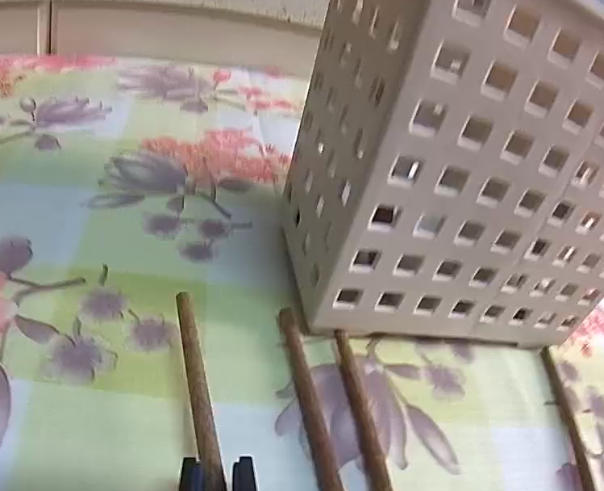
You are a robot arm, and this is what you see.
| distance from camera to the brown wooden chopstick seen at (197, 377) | 159 mm. |
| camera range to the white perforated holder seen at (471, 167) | 148 mm. |
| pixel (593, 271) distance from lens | 191 mm. |
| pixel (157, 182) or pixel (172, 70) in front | Pixel (157, 182). |
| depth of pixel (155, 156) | 268 mm. |
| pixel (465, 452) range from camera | 168 mm. |
